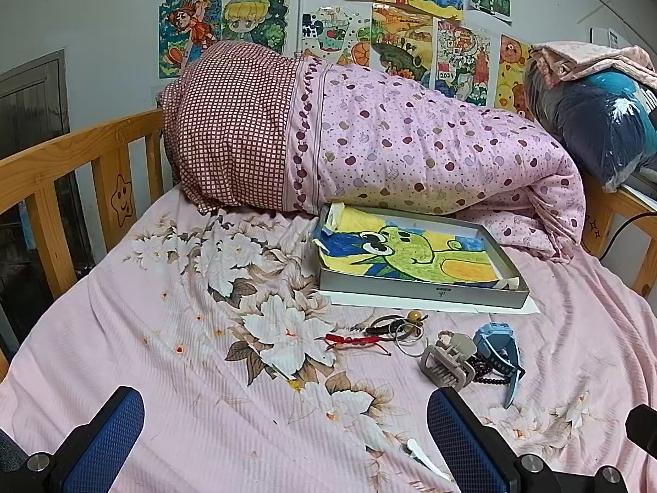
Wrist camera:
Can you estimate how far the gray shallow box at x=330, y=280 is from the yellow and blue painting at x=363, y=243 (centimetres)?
16.7
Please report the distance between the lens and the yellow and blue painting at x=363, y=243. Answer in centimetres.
60.0
